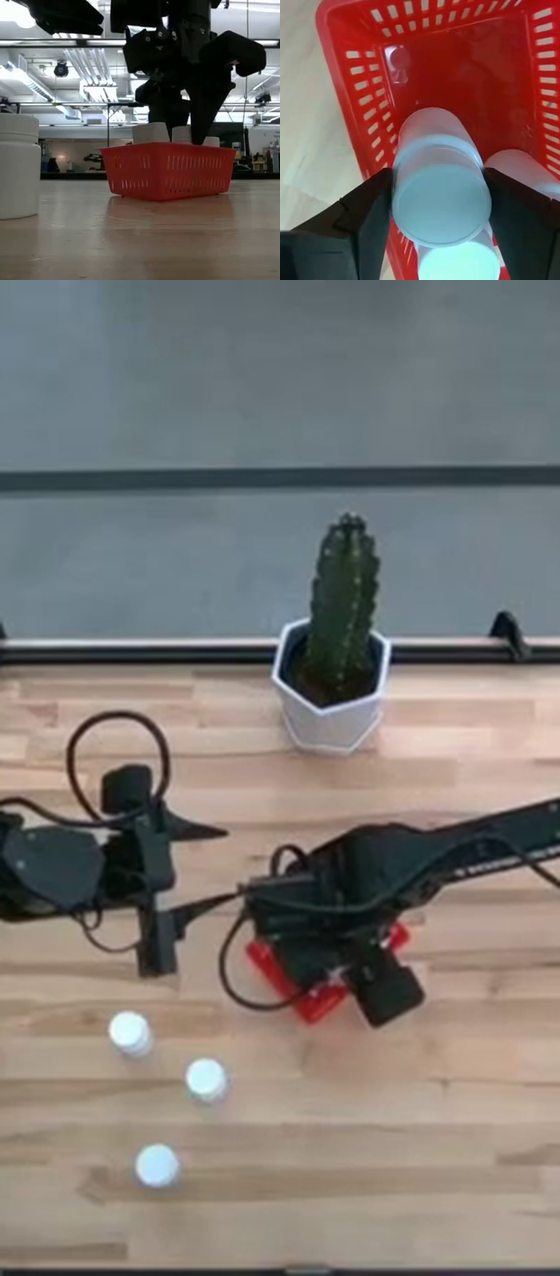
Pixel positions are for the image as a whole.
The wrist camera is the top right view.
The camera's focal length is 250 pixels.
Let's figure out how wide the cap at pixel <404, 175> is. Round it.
Around 3 centimeters across.
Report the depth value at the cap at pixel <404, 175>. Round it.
It's about 9 centimeters away.
